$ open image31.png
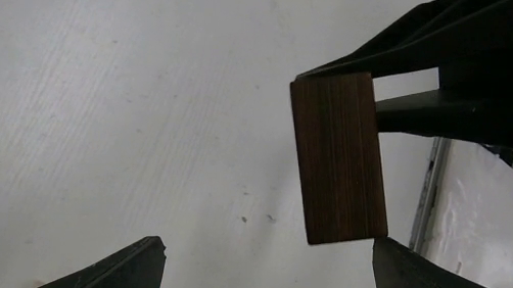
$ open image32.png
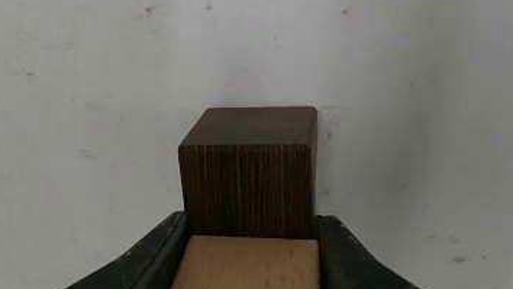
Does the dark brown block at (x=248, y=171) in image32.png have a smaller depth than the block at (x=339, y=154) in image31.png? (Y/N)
Y.
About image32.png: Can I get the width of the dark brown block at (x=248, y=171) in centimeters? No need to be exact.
Approx. 3 centimetres.
